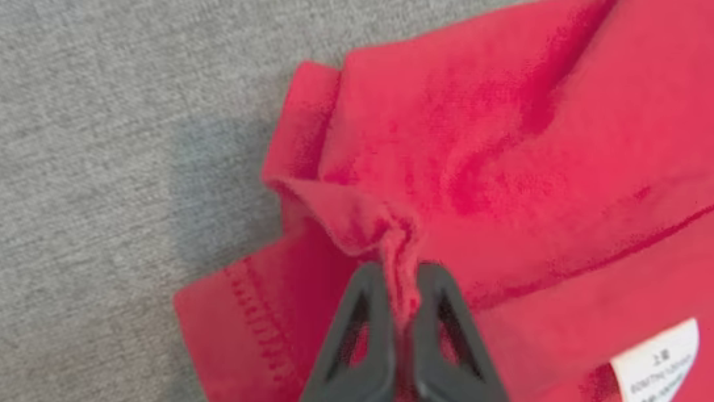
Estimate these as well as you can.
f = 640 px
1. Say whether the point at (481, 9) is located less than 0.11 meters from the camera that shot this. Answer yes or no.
no
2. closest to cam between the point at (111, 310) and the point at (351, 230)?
the point at (351, 230)
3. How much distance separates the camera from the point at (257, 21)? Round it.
0.15 meters
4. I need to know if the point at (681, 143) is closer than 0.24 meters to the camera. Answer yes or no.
yes
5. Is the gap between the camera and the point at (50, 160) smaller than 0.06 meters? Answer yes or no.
no
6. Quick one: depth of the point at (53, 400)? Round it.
0.14 meters
